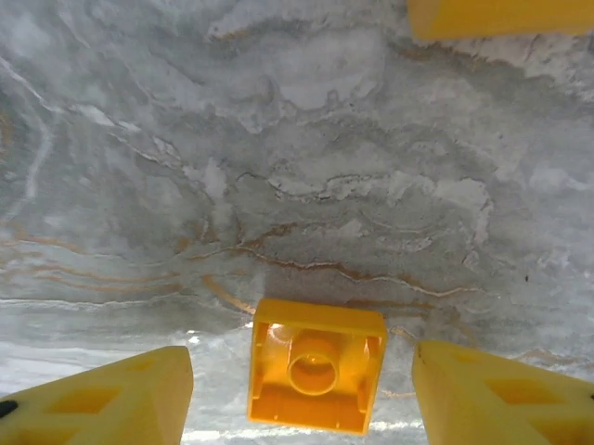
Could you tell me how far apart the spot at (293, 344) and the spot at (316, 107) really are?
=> It comes to 2.2 in.
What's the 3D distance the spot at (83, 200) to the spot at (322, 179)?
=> approx 2.4 in
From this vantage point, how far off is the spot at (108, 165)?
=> That's 3.5 in.
